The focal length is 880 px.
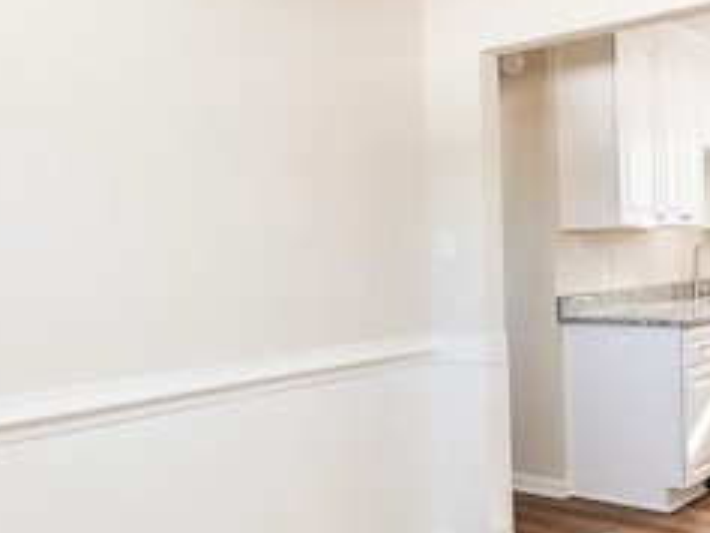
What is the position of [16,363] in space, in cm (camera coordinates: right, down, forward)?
(-88, 25, 233)

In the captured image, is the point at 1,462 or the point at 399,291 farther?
the point at 399,291

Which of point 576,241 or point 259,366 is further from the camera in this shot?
point 576,241

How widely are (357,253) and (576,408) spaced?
1668 millimetres

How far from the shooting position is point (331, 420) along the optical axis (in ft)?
10.5

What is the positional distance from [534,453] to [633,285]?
126 cm

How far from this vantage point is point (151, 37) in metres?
2.65

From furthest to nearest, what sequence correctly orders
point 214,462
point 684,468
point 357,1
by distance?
point 684,468
point 357,1
point 214,462

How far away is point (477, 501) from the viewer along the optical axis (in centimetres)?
354

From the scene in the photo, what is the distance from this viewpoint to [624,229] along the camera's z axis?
14.9 feet

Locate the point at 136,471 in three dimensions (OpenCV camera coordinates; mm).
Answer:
(-634, 597, 2589)

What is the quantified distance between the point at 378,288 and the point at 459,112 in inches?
31.1

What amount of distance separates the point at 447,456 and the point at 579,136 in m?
1.76

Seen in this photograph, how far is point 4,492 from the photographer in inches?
90.5

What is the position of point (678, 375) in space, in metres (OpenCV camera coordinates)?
(1.49, 0.50, 4.01)

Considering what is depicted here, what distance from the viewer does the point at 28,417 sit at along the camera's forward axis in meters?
2.32

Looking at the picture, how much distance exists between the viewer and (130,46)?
2.60 meters

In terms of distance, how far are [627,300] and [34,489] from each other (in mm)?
3599

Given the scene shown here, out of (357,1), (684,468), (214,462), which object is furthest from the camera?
(684,468)

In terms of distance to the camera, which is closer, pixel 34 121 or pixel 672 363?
pixel 34 121

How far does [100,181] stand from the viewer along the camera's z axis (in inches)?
99.2

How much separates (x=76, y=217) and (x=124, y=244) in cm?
17

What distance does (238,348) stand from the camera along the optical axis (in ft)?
9.50
